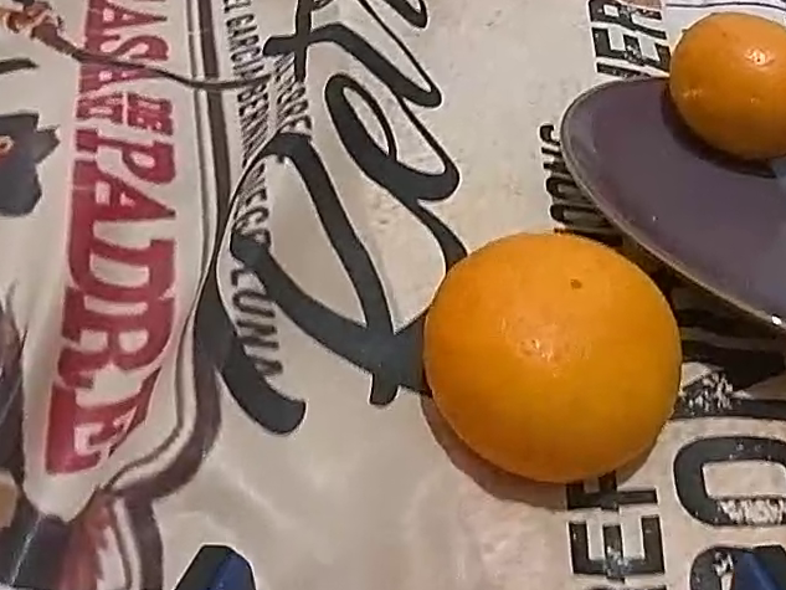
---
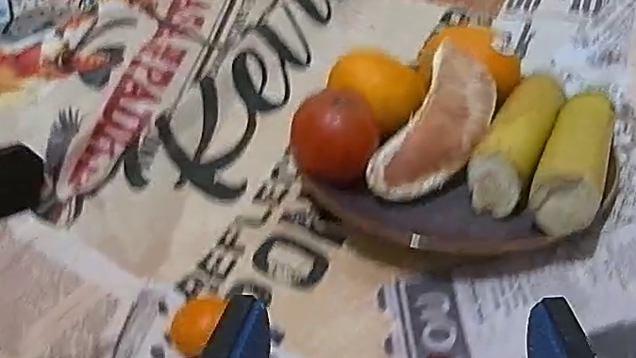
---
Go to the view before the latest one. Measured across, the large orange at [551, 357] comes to 6.1 cm.
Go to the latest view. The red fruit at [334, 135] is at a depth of 29.4 cm.
